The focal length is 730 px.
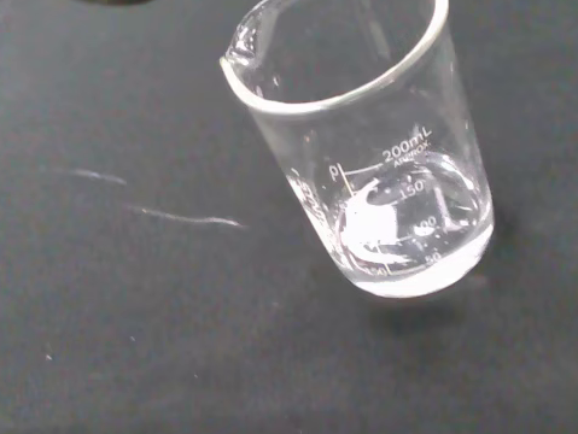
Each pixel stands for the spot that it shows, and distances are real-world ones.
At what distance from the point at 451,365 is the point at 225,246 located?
118mm

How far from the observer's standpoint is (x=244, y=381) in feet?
0.889

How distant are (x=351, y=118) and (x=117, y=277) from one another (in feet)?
0.552

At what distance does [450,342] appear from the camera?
0.814 feet

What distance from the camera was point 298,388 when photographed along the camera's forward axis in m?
0.260

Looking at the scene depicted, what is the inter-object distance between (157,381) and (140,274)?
0.059 meters

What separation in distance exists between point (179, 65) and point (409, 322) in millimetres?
231

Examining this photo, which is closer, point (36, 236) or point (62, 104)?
point (36, 236)

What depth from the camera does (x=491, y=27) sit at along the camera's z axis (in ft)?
1.130

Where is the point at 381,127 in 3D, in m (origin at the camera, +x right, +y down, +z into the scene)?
(0.026, -0.025, 0.208)

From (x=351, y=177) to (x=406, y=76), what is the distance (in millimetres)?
38

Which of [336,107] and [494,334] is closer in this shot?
[336,107]

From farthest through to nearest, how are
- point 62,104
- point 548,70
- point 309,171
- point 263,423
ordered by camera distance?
point 62,104 > point 548,70 > point 263,423 > point 309,171

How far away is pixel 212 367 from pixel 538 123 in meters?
0.161

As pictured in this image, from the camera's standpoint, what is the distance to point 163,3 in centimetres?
47.7

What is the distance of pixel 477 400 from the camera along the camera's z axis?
0.760 feet

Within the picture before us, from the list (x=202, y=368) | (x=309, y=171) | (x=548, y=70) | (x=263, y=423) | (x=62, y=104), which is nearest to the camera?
(x=309, y=171)

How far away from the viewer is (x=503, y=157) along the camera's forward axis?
0.956 ft

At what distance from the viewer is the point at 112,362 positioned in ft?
0.990

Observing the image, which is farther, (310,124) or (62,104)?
(62,104)

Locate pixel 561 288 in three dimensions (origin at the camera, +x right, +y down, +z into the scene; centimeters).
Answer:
(9.2, 2.4, 24.6)

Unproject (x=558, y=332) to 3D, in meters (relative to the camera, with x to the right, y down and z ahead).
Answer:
(0.087, 0.038, 0.236)

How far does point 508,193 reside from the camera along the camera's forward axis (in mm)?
279
